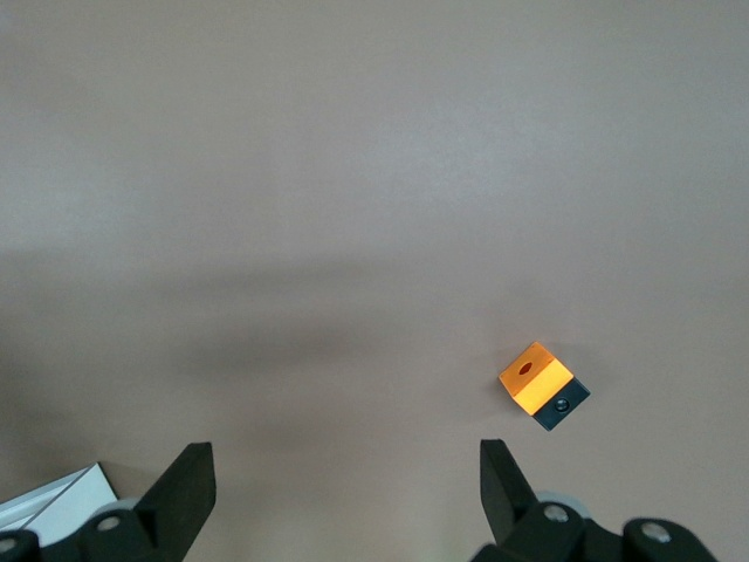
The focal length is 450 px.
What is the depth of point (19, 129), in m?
0.577
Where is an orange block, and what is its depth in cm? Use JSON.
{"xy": [536, 375], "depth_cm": 54.8}
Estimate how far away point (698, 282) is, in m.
0.594
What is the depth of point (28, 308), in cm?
61.8
